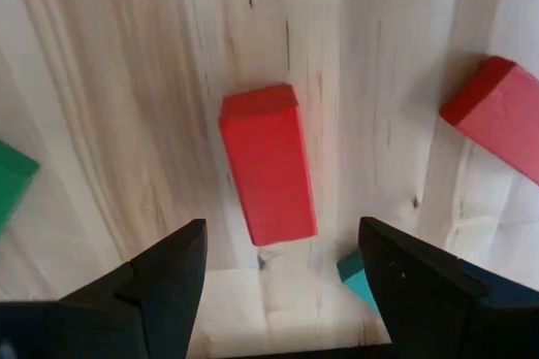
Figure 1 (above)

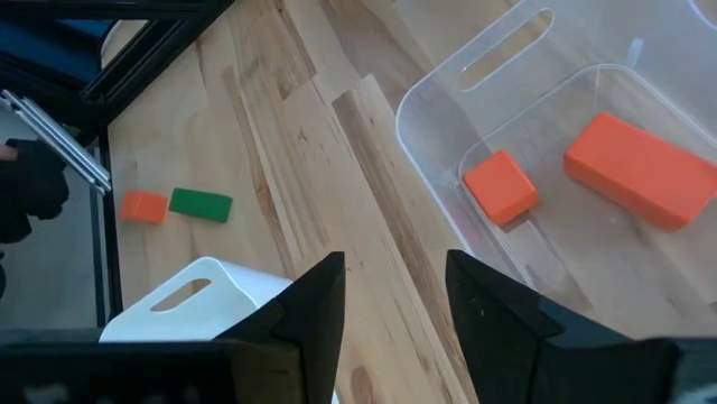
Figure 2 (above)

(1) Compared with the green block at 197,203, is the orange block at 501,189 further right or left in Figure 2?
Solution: right
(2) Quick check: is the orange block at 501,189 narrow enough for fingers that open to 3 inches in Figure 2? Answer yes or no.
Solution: yes
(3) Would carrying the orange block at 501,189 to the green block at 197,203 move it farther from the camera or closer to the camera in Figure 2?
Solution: farther
